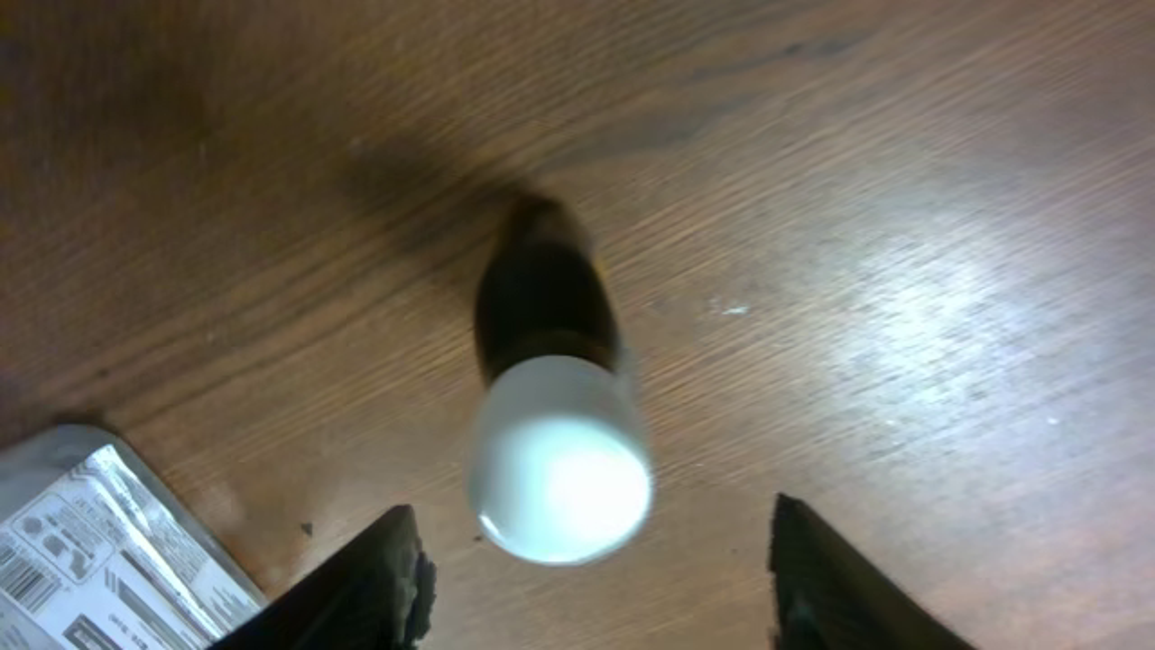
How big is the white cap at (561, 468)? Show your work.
True size ≈ 3.4 cm
Opposite edges: (561, 356), (561, 564)
Apparent size = 564 − 356 = 208 px
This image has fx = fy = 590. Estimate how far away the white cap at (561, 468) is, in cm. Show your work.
Distance from the camera = focal length × true size ÷ apparent size = 590 × 3.4 ÷ 208 = 9.6 cm
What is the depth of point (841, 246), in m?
0.193
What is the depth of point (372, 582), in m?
0.076
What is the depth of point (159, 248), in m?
0.188
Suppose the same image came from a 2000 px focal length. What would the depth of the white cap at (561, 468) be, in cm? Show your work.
Distance from the camera = focal length × true size ÷ apparent size = 2000 × 3.4 ÷ 208 = 32.7 cm
